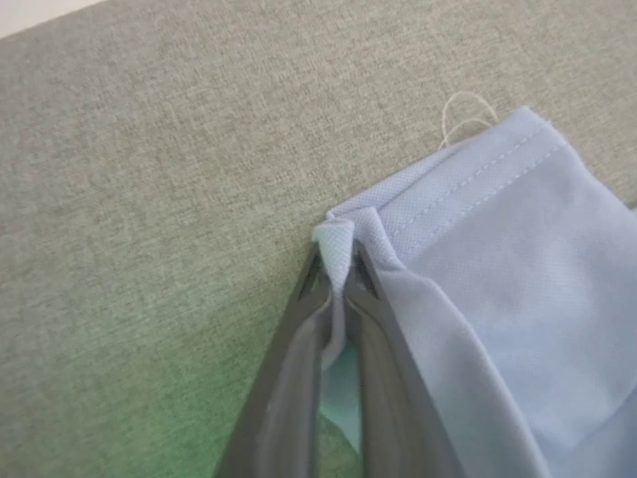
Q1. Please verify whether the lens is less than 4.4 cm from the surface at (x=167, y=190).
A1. Nope.

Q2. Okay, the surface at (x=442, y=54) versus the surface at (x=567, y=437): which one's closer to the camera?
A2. The surface at (x=567, y=437).

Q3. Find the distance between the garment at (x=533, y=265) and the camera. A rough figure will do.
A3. About 11 cm.

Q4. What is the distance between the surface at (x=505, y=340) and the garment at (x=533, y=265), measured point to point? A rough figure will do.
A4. About 3 cm.

